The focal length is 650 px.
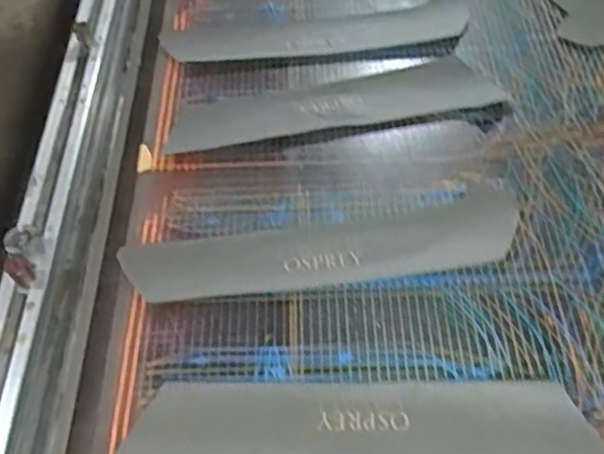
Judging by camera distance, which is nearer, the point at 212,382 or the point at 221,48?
the point at 212,382

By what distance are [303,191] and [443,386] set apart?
0.295 m

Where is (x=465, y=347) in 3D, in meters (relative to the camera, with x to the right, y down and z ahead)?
(0.175, 0.129, 0.694)

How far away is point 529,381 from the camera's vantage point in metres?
0.651

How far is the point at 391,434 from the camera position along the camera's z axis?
0.641 meters

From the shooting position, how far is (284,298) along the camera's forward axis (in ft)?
2.404

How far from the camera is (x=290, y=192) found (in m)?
0.819

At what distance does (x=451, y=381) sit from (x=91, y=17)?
0.732 m

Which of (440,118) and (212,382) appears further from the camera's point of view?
(440,118)

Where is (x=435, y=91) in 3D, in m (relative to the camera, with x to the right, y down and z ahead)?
(0.191, -0.193, 0.921)

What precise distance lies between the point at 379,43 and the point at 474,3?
202 millimetres

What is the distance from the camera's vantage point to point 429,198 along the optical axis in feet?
2.672

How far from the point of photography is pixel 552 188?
817 mm

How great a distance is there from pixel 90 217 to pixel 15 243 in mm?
109

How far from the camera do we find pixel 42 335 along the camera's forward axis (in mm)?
697

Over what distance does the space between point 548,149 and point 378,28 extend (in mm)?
330

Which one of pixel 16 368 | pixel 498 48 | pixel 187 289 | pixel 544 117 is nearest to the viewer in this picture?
pixel 16 368

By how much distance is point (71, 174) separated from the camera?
828mm

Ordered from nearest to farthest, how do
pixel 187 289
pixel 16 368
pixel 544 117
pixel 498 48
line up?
pixel 16 368
pixel 187 289
pixel 544 117
pixel 498 48

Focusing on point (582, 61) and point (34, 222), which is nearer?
point (34, 222)

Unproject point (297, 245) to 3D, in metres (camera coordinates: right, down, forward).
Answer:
(-0.006, 0.022, 0.770)

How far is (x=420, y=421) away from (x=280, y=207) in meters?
0.304

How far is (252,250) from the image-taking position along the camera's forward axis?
2.515 ft
